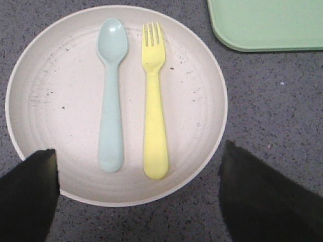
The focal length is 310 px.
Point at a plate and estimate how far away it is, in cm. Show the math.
Location: (55, 97)
Opposite edges: (37, 36), (198, 174)
Size in pixels = √((198 − 37)² + (174 − 36)²) = 212 px
Actual size ≈ 19.5 cm
Distance = focal length × actual size ÷ size in pixels = 310 × 19.5 ÷ 212 = 28.5 cm
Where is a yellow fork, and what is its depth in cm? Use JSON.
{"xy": [153, 100], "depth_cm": 29.5}
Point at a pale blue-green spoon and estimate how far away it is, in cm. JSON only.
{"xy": [112, 94], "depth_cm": 30.1}
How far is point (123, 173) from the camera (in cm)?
27.5
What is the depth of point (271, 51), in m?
0.34
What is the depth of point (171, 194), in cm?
27.2
